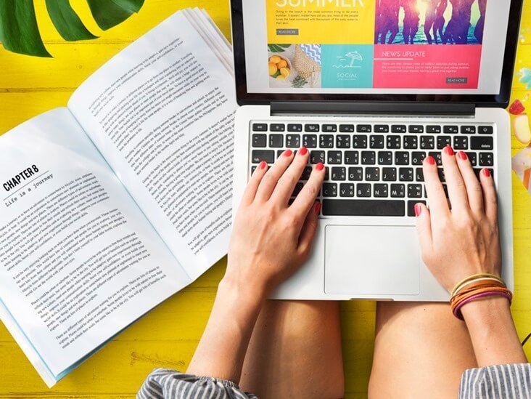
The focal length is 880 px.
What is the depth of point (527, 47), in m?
1.078
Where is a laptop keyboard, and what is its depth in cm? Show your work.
Pixel: (371, 160)
Edges: (252, 158), (493, 160)
Size in the image = √((493 - 252)² + (160 - 158)²) = 241 px
Actual size ≈ 27.4 cm
Distance = focal length · actual size / size in the image = 880 · 27.4 / 241 = 100.0 cm
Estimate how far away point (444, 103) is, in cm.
100.5
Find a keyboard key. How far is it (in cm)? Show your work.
Pixel: (363, 208)
Edges: (322, 207), (405, 208)
Size in the image = √((405 - 322)² + (208 - 207)²) = 83 px
Actual size ≈ 9.3 cm
Distance = focal length · actual size / size in the image = 880 · 9.3 / 83 = 98.6 cm
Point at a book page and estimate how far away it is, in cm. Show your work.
Pixel: (168, 136)
Edges: (144, 35), (203, 271)
Size in the image = √((203 - 144)² + (271 - 35)²) = 243 px
Actual size ≈ 29.0 cm
Distance = focal length · actual size / size in the image = 880 · 29.0 / 243 = 105.0 cm
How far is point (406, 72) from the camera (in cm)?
100.4
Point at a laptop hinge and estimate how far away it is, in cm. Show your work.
Pixel: (373, 107)
Edges: (270, 106), (474, 109)
Size in the image = √((474 - 270)² + (109 - 106)²) = 204 px
Actual size ≈ 23.4 cm
Distance = focal length · actual size / size in the image = 880 · 23.4 / 204 = 100.9 cm
